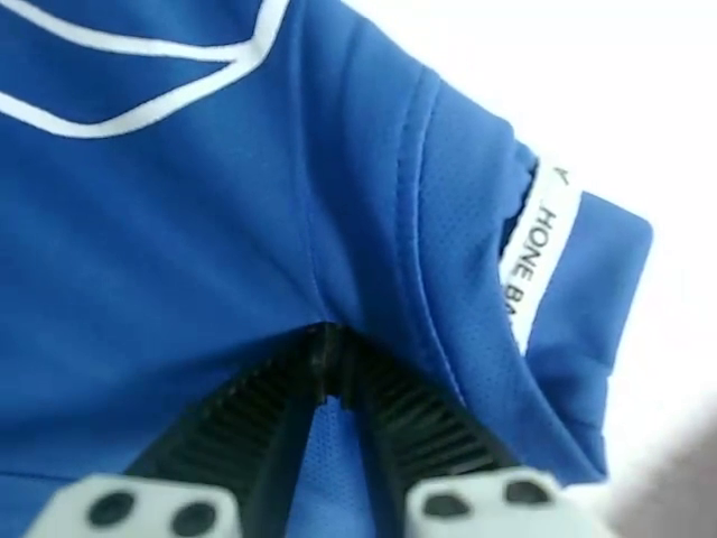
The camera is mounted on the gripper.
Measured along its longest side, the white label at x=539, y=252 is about 3.5 centimetres.
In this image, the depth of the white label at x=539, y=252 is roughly 11.3 centimetres.
